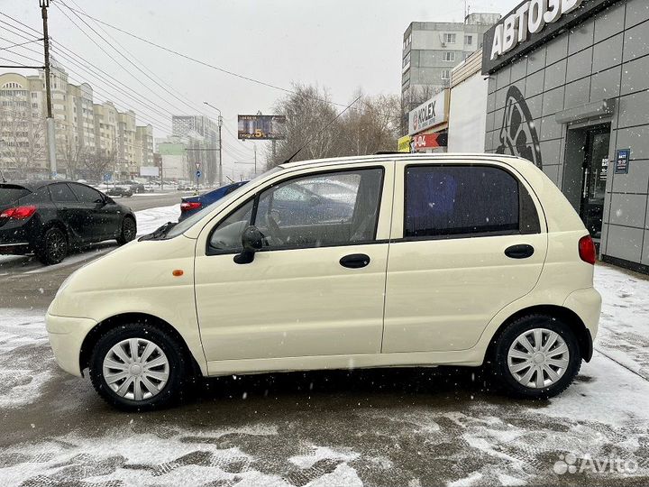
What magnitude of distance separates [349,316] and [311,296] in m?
0.31

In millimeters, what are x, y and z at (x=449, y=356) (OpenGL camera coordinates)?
(926, -839, -3578)

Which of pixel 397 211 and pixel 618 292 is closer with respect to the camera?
pixel 397 211

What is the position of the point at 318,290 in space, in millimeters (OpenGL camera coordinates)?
(-41, -332, -3379)

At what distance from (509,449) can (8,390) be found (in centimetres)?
381

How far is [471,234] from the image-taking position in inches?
138

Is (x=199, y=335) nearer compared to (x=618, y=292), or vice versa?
(x=199, y=335)

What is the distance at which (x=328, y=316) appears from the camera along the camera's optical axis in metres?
3.41

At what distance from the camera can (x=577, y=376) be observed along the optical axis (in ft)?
13.5

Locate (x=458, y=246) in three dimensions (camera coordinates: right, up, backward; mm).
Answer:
(959, -23, -3457)

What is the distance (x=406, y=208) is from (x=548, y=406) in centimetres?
180

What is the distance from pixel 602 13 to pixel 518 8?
367 cm

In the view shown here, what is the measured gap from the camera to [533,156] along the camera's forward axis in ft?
42.4

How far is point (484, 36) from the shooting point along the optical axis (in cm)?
1609

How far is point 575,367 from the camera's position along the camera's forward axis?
142 inches

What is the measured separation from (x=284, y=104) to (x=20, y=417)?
66.9 m

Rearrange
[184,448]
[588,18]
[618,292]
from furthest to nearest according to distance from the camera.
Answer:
[588,18]
[618,292]
[184,448]

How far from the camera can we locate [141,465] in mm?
2842

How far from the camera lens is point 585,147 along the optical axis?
434 inches

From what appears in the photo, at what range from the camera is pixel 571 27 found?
424 inches

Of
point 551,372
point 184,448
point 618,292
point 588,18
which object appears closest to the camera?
point 184,448

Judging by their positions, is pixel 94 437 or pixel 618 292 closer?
pixel 94 437

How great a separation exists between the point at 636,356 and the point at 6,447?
5196 millimetres
